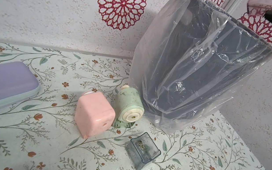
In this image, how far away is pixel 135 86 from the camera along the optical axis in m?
0.411

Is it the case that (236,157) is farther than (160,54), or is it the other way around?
(236,157)

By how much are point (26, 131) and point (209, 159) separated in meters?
0.447

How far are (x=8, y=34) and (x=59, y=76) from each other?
192 millimetres

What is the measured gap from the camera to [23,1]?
0.407 m

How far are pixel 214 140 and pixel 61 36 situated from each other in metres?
0.587

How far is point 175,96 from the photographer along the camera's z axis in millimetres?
332

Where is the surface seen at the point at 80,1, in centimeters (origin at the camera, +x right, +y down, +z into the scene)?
(-15.9, -22.3, 45.5)

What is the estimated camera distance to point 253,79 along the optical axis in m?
0.583

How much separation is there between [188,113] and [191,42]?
0.434 feet

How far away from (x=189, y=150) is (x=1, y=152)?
0.406 metres

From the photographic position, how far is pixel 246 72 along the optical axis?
0.911 ft

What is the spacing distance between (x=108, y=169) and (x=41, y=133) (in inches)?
5.67

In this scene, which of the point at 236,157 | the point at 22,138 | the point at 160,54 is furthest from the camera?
the point at 236,157

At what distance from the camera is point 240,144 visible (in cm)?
51.1

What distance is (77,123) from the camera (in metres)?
0.311

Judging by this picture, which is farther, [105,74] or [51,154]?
[105,74]

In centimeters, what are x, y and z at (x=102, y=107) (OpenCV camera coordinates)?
(-6.4, 4.1, 28.2)

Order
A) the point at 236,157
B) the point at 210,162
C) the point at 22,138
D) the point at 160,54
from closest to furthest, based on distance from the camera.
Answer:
the point at 22,138, the point at 160,54, the point at 210,162, the point at 236,157

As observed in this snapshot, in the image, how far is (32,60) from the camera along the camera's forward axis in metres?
0.399

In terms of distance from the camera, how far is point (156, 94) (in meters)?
0.363

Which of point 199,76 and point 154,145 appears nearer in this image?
point 199,76

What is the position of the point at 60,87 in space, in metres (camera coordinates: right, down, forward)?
(-0.186, 0.007, 0.375)
